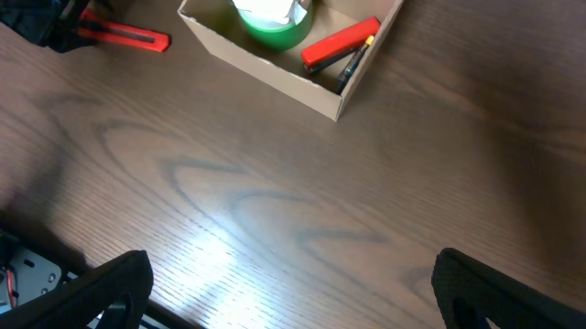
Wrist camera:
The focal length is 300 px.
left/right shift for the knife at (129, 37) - 9 inches left
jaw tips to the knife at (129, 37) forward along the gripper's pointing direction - 14 inches
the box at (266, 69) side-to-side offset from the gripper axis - 1 inch left
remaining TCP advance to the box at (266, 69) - 10 inches
